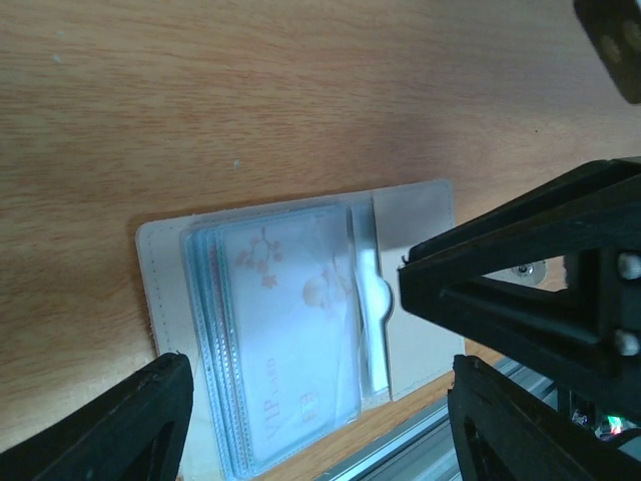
* **camera-to-point (x=101, y=328) distance:** 121 millimeters.
* **Euclidean point (x=510, y=84)–point (x=54, y=387):** 287 millimeters.
* **greater camera distance (point (x=253, y=254), point (x=184, y=401)):** Point (x=253, y=254).
* **spatial distance point (x=97, y=379) to point (x=253, y=254):** 62 millimeters.
* **point (x=101, y=328)–point (x=79, y=254) distance:** 24 millimeters.
* **depth reading for point (x=97, y=379):** 121 millimeters.
* **farthest of point (x=510, y=84) and point (x=79, y=254):** Point (x=510, y=84).
* **point (x=54, y=387) depth from viewpoint:** 115 millimeters.
